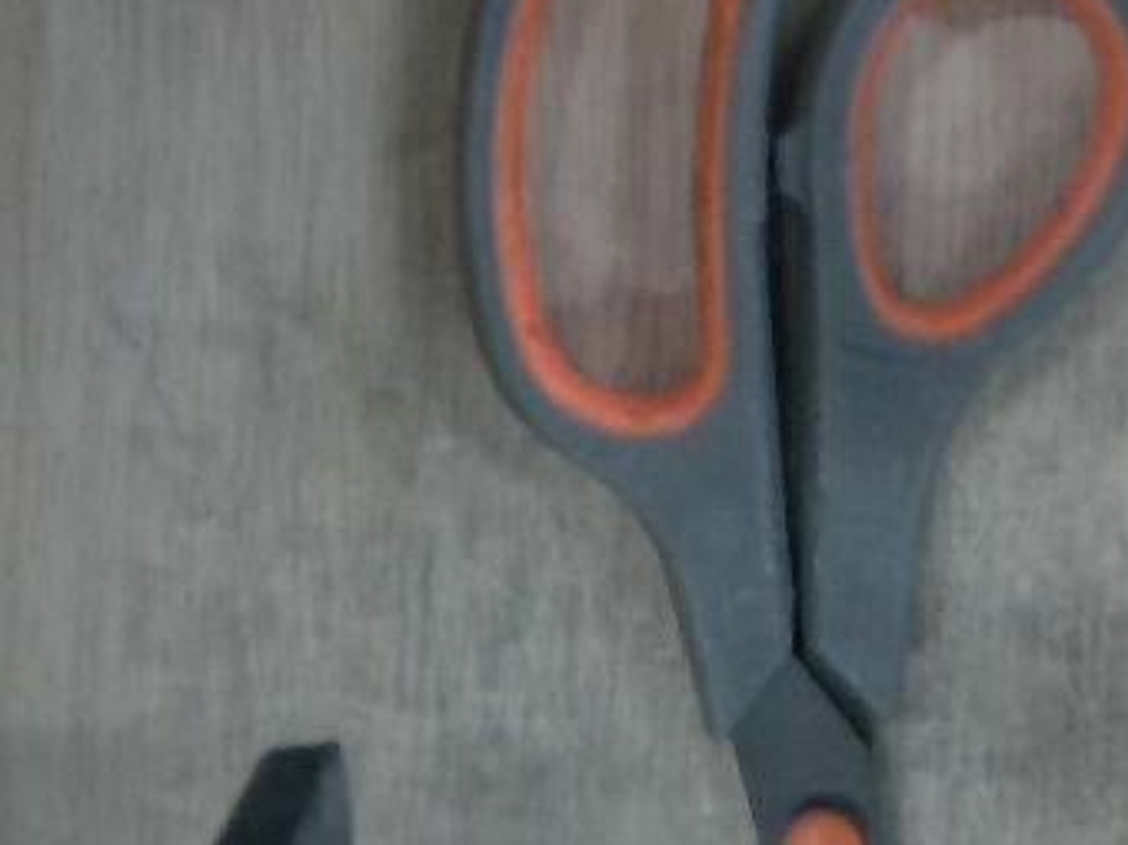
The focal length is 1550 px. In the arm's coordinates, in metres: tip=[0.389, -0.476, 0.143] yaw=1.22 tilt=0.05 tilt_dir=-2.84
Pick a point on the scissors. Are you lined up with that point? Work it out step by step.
Scissors: at (776, 460)
Spot straight below the gripper: (802, 717)
Gap right in the picture ≈ -0.002 m
Gap up in the picture ≈ 0.031 m
Picture right, in the arm's axes = (cos(yaw), sin(yaw)) = (cos(1.22), sin(1.22)) = (0.344, 0.939)
Picture up, in the arm's axes = (-sin(yaw), cos(yaw)) = (-0.939, 0.344)
Move = gap right · picture right + gap up · picture up = -0.002 · (0.344, 0.939) + 0.031 · (-0.939, 0.344) = (-0.030, 0.009) m
Goal = tip + move = (0.389, -0.476) + (-0.030, 0.009) = (0.359, -0.467) m
Distance to move = √((-0.030)² + 0.009²) = 0.031 m
Lined up (within 0.02 m)? 0.031 ≥ 0.02, so no
